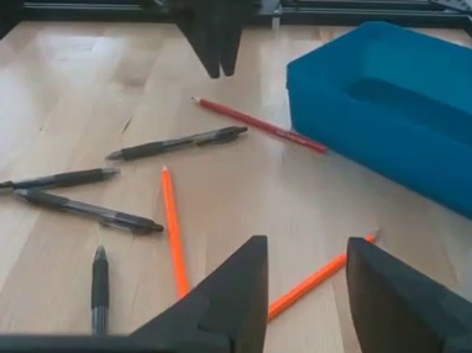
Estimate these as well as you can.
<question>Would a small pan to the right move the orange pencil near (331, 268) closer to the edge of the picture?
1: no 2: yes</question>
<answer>1: no</answer>
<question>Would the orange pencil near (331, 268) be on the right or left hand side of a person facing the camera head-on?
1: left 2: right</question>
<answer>1: left</answer>
